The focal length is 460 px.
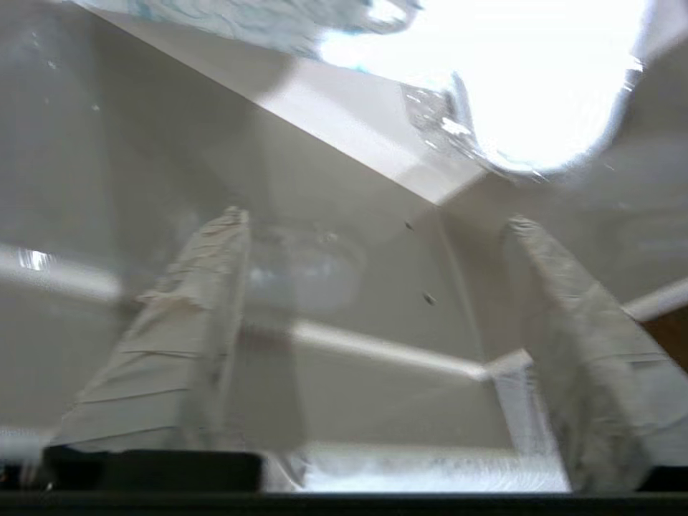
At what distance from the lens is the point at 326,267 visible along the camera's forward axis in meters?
0.270

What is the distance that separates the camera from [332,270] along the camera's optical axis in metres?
0.272

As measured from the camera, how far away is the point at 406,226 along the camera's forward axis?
35.2 cm

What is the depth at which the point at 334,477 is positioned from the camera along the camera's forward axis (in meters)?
0.212

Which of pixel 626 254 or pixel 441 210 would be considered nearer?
pixel 626 254

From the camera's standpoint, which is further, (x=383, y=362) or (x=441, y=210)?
(x=441, y=210)

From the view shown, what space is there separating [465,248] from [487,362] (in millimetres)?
94

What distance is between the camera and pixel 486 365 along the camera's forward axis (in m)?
0.338

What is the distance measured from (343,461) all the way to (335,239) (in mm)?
128

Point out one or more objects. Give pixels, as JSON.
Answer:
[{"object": "pack", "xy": [251, 17]}]

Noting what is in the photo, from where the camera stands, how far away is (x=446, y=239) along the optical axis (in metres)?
0.385

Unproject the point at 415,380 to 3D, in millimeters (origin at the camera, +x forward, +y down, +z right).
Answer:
(281, 75, 43)

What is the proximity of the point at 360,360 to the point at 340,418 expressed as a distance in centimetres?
3.7

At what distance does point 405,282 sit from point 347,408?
0.110m

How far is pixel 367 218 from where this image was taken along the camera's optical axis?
320 millimetres

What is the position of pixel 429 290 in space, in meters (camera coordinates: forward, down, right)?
(0.334, 0.024, 0.062)

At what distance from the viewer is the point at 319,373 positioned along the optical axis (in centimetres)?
23.3
